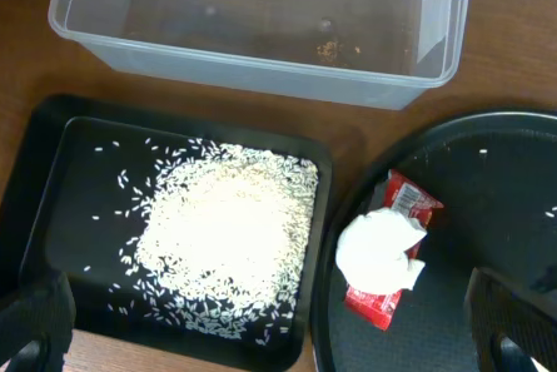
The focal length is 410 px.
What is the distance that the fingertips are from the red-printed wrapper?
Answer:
About 27.8 centimeters.
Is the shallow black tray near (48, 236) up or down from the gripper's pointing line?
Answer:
Down.
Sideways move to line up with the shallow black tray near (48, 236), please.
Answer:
Left 20.7 centimeters.
